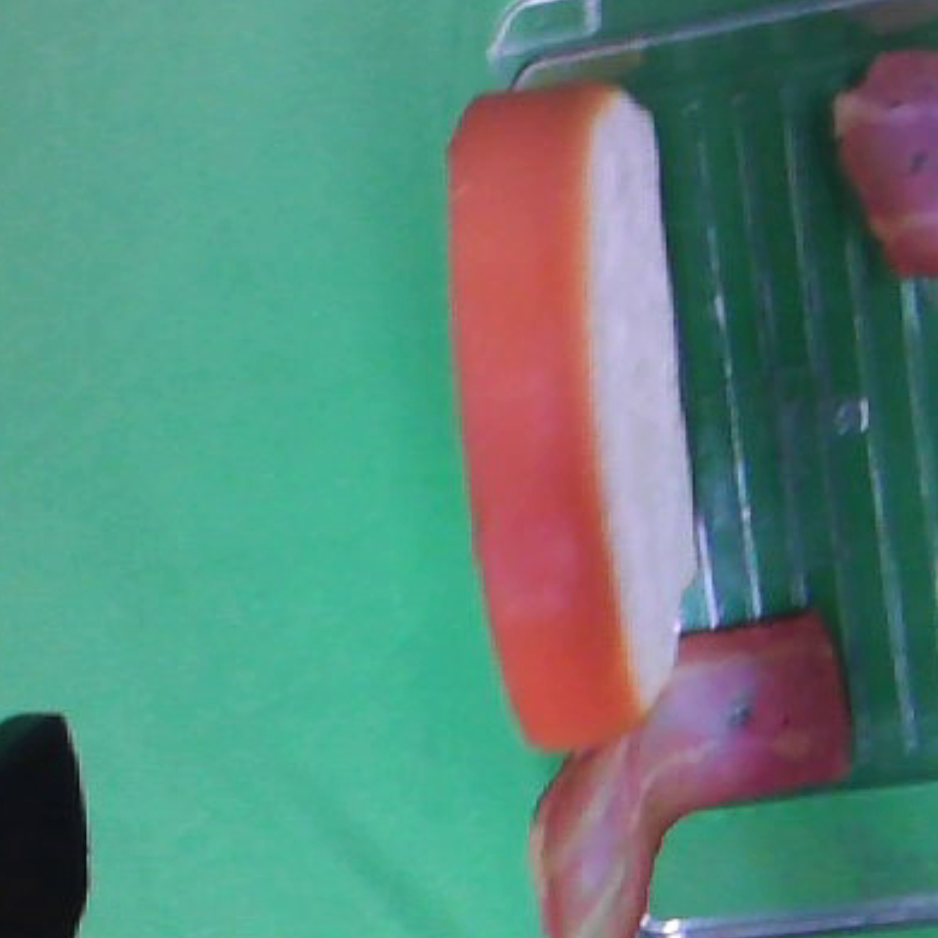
How far apart sideways are the gripper tips and the draped bacon located at (703, 737), and in what direction (inches)? Reply in plain English.
Answer:
About 1.7 in to the right, I think.
How deep is the draped bacon located at (703, 737) relative to the fingertips, in the gripper's pointing direction (inches)? Reply in plain English.
Answer:
About 5.9 in, forward only.
